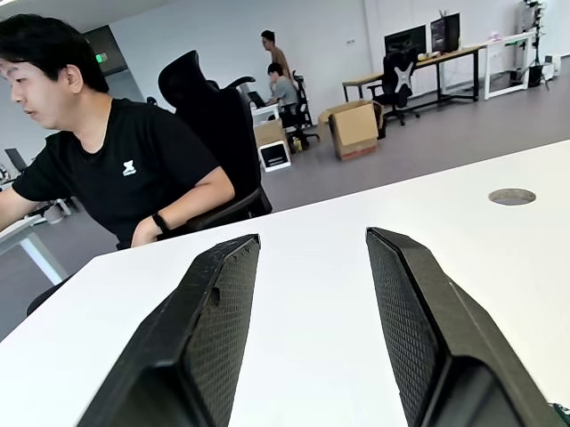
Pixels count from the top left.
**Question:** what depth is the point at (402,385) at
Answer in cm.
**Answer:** About 7 cm

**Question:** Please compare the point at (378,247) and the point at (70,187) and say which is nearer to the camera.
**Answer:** The point at (378,247)

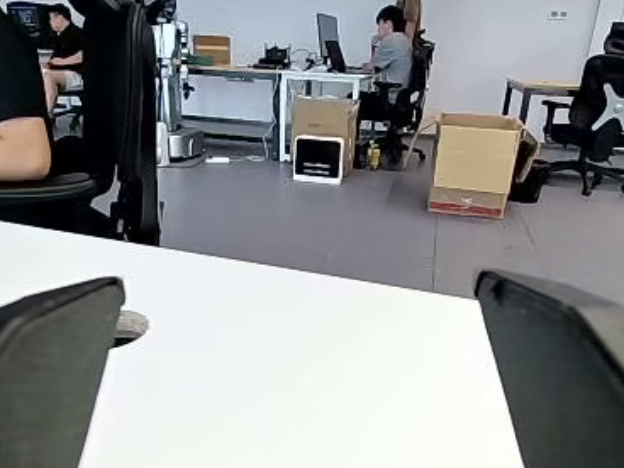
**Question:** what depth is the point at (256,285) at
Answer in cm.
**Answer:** About 38 cm

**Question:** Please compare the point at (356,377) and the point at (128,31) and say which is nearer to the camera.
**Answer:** The point at (356,377)

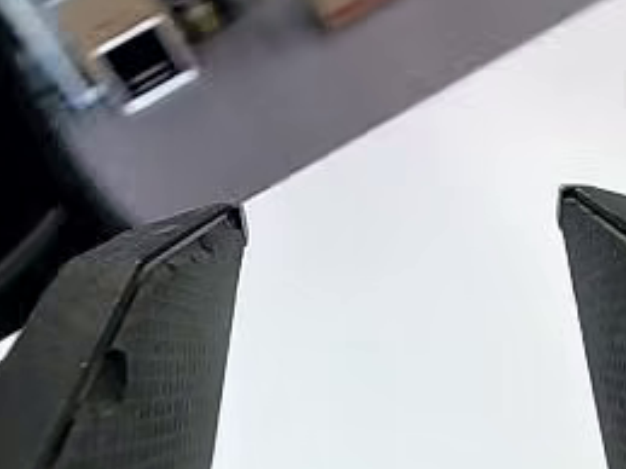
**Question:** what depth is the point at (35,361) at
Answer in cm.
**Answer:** About 6 cm

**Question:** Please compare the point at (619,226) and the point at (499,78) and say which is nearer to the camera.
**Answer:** The point at (619,226)

